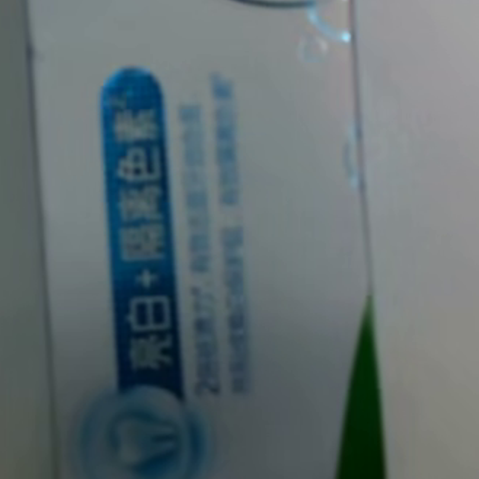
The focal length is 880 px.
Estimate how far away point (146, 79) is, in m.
0.109
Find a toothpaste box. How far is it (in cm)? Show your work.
Position in the image: (216, 393)
Endpoints: (43, 189), (358, 168)
Span in pixels = √((358 - 43)² + (189 - 168)²) = 316 px
Real span ≈ 3.9 cm
Depth = focal length · real span / span in pixels = 880 · 3.9 / 316 = 10.9 cm
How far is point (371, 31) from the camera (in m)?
0.166
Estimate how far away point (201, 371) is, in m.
0.110
